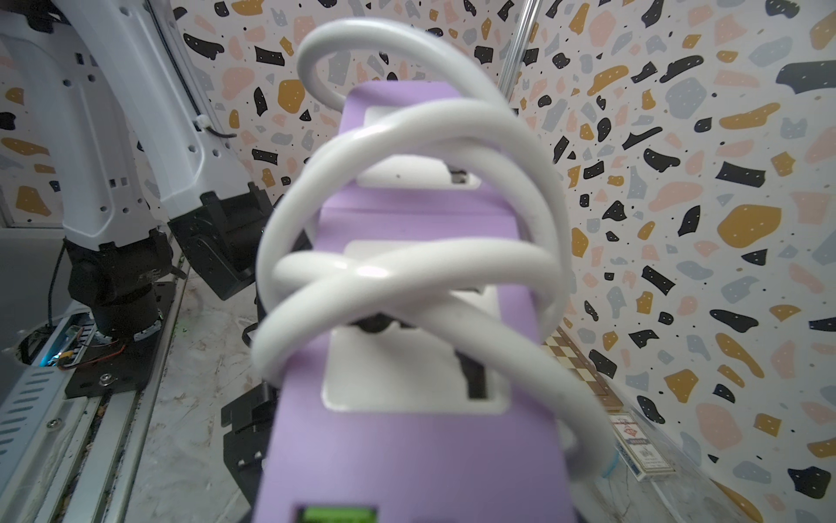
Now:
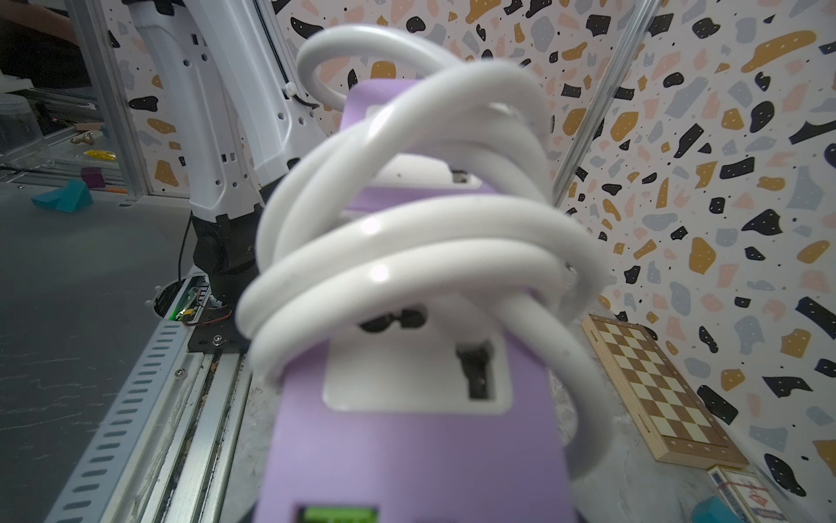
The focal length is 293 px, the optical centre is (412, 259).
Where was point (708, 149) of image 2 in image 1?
[574, 156]
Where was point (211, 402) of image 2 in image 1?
[98, 449]
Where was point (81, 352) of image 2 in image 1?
out of view
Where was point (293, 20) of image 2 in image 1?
[186, 36]
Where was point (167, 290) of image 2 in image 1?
[35, 335]
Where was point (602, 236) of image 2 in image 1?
hidden
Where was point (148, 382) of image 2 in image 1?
[8, 442]
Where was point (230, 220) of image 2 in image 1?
[117, 248]
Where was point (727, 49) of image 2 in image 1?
[577, 77]
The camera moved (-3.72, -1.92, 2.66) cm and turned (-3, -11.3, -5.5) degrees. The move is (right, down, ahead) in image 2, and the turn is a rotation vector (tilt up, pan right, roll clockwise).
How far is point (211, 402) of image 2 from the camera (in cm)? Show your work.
In image 1: (98, 449)
Lens distortion: small, but non-square pixels can throw off triangulation
Estimated depth ≈ 34.0 cm
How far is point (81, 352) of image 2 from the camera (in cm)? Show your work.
In image 1: out of view, so can't triangulate
Estimated depth ≈ 34.7 cm
